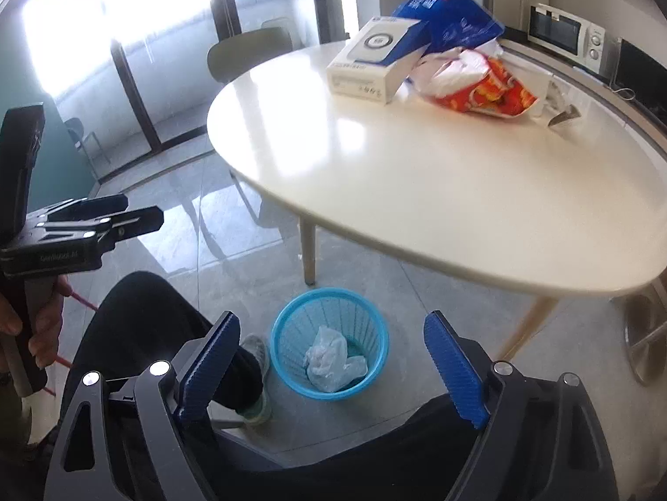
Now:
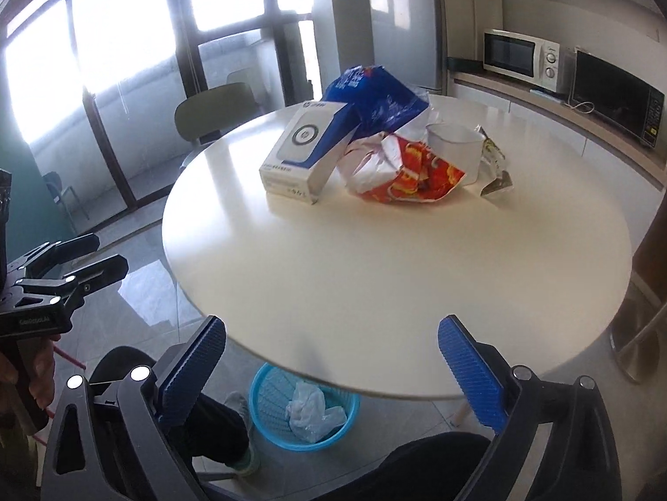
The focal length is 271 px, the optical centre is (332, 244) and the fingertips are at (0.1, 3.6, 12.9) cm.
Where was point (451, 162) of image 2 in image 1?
[525, 85]
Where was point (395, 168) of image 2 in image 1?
[481, 71]
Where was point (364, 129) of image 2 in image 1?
[435, 47]
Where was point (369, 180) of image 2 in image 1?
[451, 82]
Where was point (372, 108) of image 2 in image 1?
[444, 29]
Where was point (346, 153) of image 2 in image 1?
[419, 64]
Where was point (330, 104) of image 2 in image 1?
[402, 20]
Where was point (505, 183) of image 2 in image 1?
[574, 115]
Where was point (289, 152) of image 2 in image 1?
[361, 54]
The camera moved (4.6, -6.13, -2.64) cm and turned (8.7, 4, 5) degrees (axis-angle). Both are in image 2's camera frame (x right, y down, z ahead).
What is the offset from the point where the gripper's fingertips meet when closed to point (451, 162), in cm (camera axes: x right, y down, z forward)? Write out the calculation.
Match in image 1: (525, 85)
Lens distortion: too large to triangulate
Depth by eye ~ 26.9 cm
Right of the camera ~ 13.3 cm
Down from the camera ~ -9.0 cm
Offset = (right, down, depth) - fingertips = (13.3, -9.0, 26.9) - (0.1, 3.6, 12.9) = (13.2, -12.6, 14.0) cm
Between the fingers? no
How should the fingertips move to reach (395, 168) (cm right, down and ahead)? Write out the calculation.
Match in image 1: (481, 71)
Lens distortion: too large to triangulate
Depth by eye ~ 22.1 cm
Right of the camera ~ 5.4 cm
Down from the camera ~ -6.5 cm
Offset = (right, down, depth) - fingertips = (5.4, -6.5, 22.1) - (0.1, 3.6, 12.9) = (5.3, -10.1, 9.2) cm
Between the fingers? no
